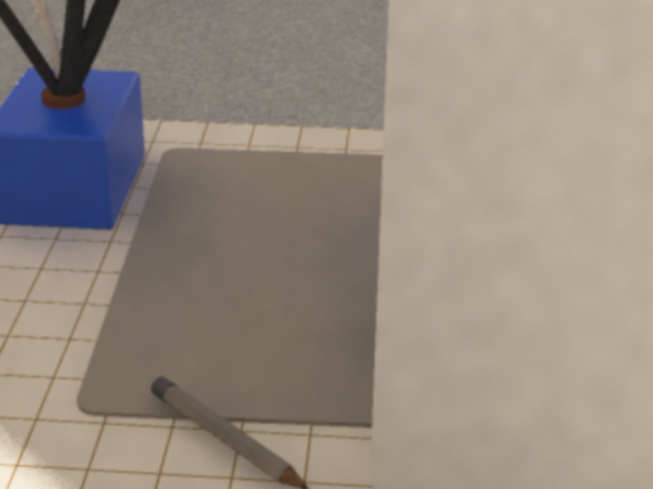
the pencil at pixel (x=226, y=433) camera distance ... 565 millimeters
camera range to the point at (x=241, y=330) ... 646 millimeters
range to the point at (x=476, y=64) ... 386 millimeters
